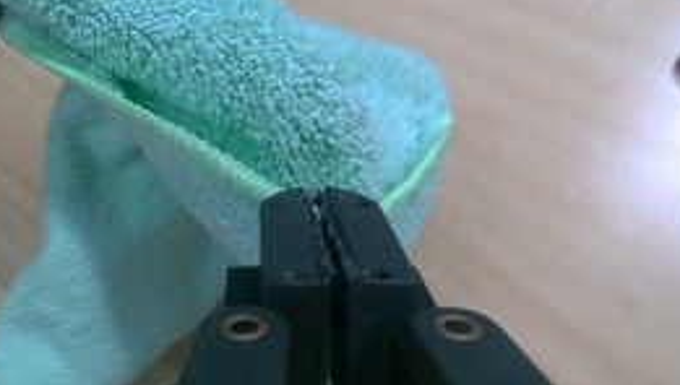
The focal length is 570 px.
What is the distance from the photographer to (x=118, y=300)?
174 millimetres

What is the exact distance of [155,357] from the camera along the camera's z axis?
0.605 feet

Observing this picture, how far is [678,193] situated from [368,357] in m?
0.241

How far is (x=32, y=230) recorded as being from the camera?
0.215 meters

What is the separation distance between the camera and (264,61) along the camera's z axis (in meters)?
0.125

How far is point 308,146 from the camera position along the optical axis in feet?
0.421

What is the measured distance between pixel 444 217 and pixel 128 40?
0.507 ft

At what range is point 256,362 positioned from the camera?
0.212 feet

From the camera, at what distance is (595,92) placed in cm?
31.2

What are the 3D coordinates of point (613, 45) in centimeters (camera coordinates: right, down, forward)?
(15.3, -8.3, 34.3)

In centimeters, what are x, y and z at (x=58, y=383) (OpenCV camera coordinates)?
(-8.9, 6.1, 16.7)

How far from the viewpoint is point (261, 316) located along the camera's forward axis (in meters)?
0.073

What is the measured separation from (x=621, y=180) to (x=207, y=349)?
0.250 meters

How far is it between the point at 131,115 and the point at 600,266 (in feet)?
0.629

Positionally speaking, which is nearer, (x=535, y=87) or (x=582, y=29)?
(x=535, y=87)

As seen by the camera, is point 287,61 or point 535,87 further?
point 535,87

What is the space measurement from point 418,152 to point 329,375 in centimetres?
8.9

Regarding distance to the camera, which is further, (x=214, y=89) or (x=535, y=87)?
(x=535, y=87)

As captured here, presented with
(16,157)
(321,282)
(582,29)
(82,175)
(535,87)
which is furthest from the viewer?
(582,29)

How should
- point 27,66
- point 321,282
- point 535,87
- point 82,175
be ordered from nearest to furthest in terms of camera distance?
point 321,282
point 82,175
point 27,66
point 535,87

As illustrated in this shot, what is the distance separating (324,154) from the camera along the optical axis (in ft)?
0.426

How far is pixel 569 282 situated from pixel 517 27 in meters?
0.174

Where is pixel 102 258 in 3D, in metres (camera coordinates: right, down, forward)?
(-0.076, 0.021, 0.172)
